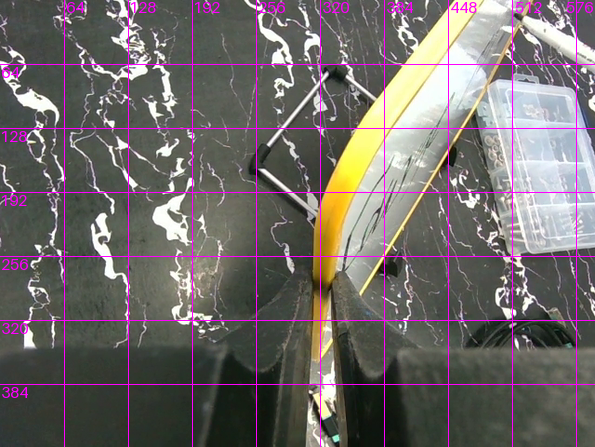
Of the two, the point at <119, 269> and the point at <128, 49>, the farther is the point at <128, 49>.
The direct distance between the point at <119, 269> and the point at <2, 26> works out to 0.220 meters.
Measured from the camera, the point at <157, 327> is 0.317 meters away.
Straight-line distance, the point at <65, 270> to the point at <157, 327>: 0.079 meters.
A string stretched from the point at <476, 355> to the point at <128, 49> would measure 0.409 meters.
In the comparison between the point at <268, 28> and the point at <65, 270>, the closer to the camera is the point at <65, 270>.
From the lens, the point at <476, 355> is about 0.032 meters away.
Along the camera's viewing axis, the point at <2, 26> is 0.340 meters out.
